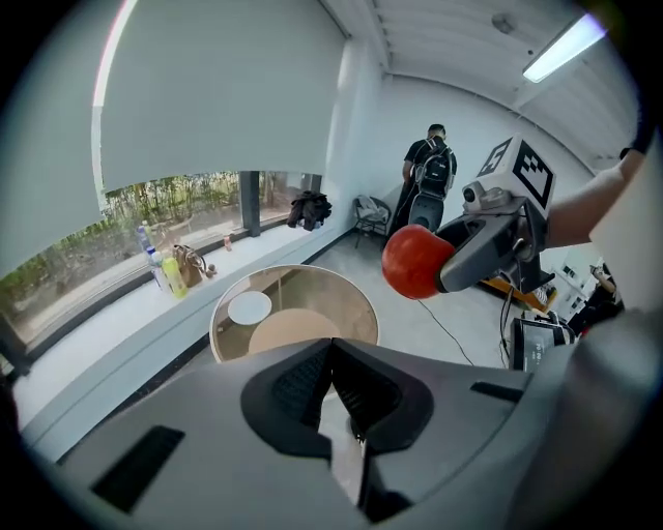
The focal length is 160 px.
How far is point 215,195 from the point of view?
0.925 m

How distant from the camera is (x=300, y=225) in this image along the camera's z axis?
1632 mm

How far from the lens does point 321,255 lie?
206.1 cm

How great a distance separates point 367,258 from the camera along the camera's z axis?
7.181 ft

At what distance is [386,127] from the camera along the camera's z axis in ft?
6.689

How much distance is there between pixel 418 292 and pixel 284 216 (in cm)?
171.1

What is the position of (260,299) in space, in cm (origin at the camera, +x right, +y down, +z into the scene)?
(-29.5, 14.5, 60.4)

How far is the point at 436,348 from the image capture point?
3.491 ft

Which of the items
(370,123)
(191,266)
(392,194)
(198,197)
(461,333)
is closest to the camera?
(191,266)

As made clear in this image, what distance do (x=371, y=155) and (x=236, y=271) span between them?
2.728 meters

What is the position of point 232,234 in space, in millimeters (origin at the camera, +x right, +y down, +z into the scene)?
(-784, -238, 1102)

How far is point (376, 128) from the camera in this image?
2101 mm

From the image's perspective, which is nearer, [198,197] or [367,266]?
[198,197]

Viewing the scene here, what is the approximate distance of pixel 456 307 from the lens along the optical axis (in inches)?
59.73

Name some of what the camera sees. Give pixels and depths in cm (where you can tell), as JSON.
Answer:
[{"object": "person", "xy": [431, 171]}, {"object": "red apple", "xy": [414, 261], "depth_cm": 12.5}, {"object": "white plate", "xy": [250, 307], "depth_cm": 56.0}]

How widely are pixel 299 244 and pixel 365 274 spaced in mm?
855

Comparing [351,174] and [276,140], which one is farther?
[351,174]

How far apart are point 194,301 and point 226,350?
0.443m
